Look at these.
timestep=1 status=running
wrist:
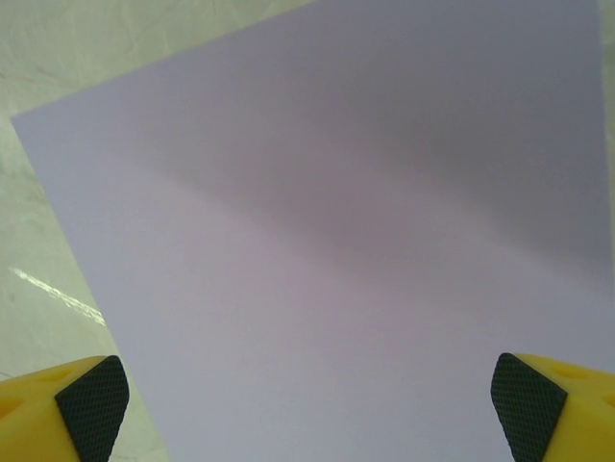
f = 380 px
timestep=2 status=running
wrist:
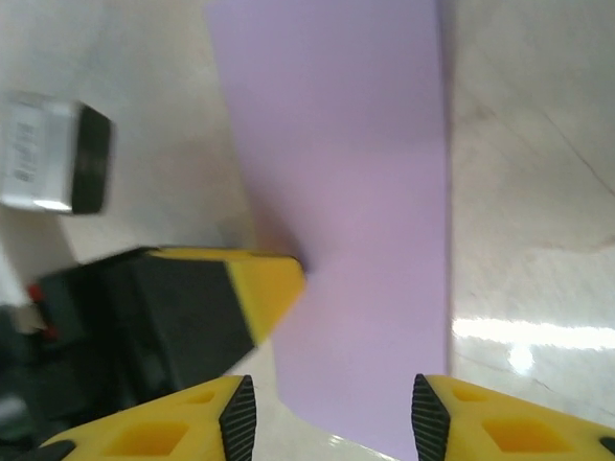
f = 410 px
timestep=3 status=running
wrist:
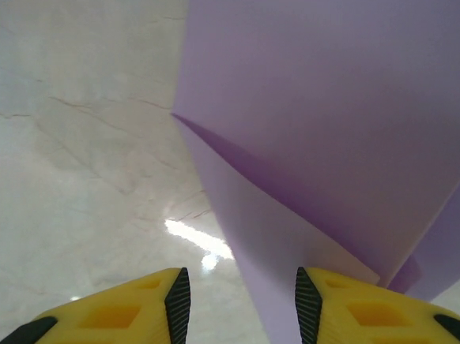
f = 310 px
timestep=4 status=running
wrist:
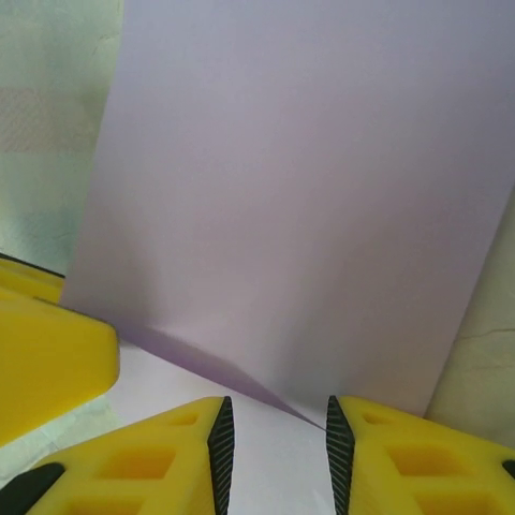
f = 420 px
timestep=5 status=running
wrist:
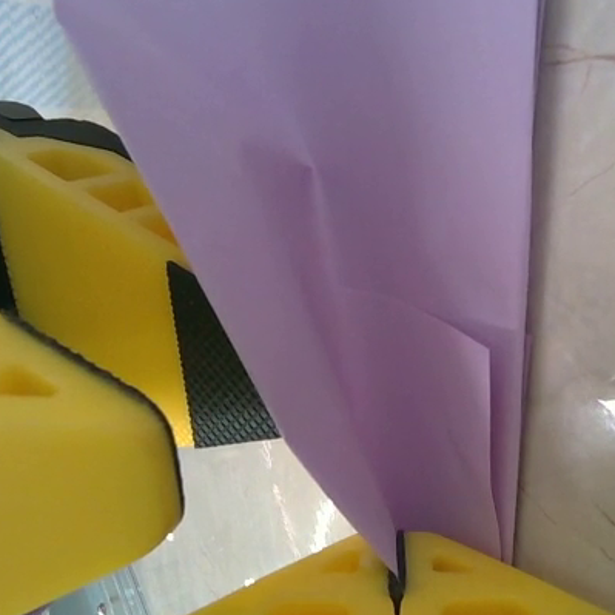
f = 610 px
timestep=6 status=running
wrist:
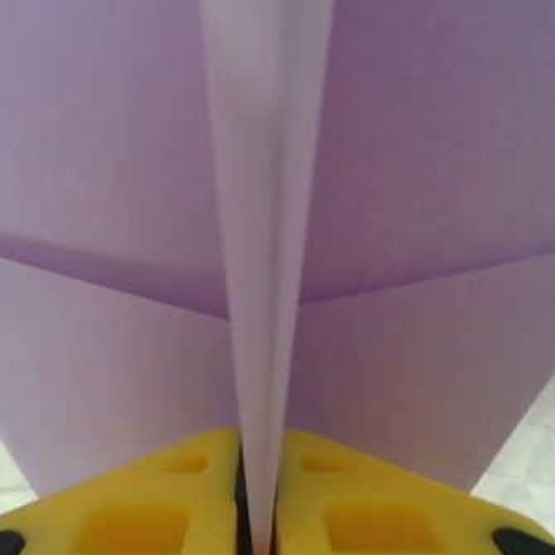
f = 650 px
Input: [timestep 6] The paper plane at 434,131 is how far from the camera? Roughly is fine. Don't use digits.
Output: Nine centimetres.
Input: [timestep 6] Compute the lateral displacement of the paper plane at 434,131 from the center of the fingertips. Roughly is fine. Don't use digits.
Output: Right three centimetres.
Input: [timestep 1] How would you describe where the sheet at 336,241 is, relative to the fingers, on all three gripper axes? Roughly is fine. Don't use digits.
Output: Right one centimetre; up one centimetre; forward five centimetres.
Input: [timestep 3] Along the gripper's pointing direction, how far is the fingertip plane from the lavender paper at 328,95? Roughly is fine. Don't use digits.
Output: Four centimetres.
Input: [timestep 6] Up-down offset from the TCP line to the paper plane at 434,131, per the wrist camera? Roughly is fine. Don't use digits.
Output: Up four centimetres.
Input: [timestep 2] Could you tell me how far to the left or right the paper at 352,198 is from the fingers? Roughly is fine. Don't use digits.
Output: Right one centimetre.
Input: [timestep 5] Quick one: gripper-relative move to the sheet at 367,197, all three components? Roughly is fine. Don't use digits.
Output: Left zero centimetres; up five centimetres; forward one centimetre.
